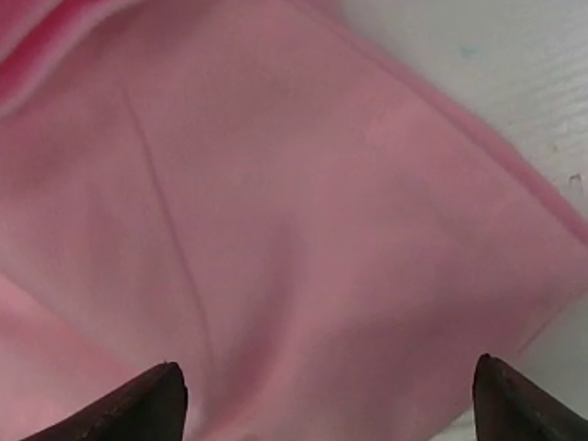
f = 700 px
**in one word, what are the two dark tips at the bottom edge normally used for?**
gripping

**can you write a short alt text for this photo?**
a wrinkled pink cloth lies on a pale surface, with two dark gripper tips at the bottom edge.

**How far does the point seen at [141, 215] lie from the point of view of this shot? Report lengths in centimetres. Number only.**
19.0

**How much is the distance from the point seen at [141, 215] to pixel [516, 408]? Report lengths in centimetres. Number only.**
11.6

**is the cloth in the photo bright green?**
no, it's pink

